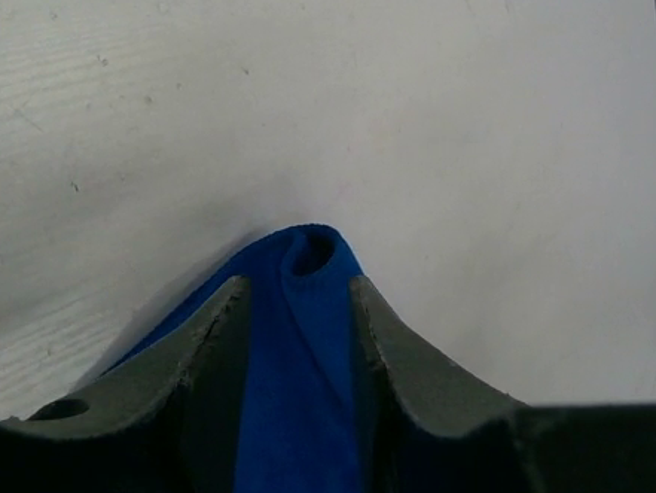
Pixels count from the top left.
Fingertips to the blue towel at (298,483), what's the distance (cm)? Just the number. 14.8
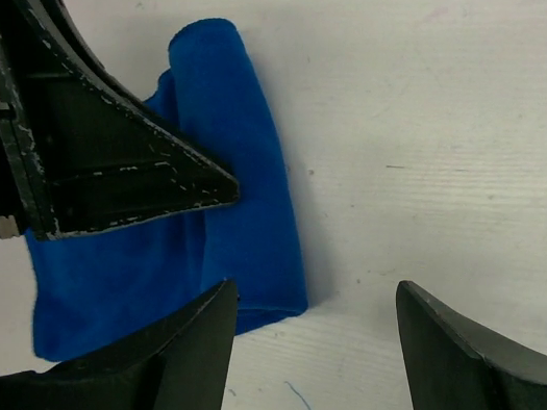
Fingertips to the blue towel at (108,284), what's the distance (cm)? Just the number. 17.9
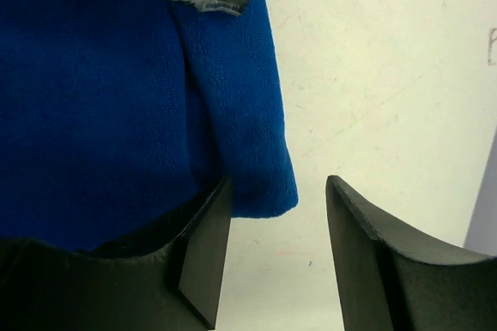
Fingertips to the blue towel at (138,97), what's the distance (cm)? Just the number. 6.9
